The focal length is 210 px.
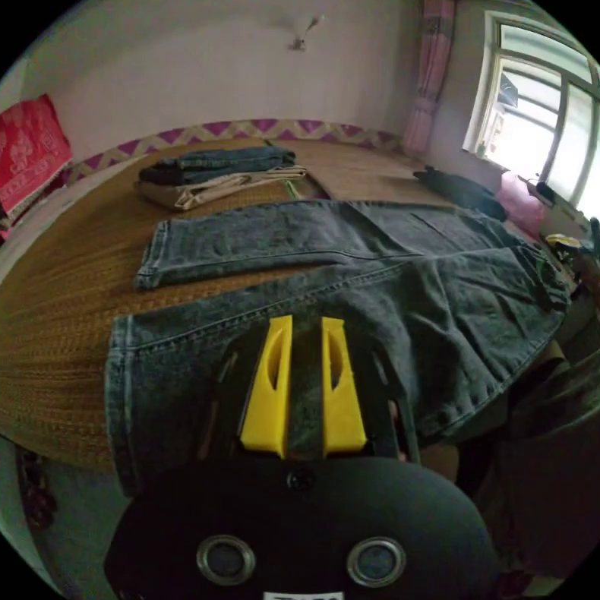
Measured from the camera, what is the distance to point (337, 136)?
1.72 meters

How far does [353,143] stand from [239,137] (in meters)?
1.05

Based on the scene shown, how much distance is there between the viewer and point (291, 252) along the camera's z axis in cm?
28.7

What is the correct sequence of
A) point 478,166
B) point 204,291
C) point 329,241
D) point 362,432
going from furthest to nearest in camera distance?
1. point 478,166
2. point 329,241
3. point 204,291
4. point 362,432

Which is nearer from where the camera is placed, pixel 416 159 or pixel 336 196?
pixel 336 196

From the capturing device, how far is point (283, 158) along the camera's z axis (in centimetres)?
58.9

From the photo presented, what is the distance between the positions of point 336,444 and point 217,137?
219.2cm

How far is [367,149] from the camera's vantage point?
1585 mm

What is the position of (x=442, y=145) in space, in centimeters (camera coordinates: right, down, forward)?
(128.1, -146.4, 143.3)

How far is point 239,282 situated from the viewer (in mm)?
253

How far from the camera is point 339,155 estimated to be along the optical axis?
110.0 centimetres

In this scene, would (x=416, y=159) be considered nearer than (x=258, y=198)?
No

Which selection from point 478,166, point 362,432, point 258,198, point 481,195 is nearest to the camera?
point 362,432

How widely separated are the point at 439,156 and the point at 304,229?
213.0cm

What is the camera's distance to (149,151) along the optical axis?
4.491ft

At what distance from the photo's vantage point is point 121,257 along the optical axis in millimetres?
289

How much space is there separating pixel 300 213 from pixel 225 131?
1.83 m

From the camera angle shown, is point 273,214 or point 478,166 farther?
point 478,166

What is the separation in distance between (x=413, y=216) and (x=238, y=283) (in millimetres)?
468

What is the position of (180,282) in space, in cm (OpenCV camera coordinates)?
(-15.0, -2.3, 24.7)

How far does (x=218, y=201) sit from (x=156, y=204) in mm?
177

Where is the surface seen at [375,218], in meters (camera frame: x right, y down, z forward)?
(0.162, -0.179, 0.434)

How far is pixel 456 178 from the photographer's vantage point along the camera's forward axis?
0.72 m
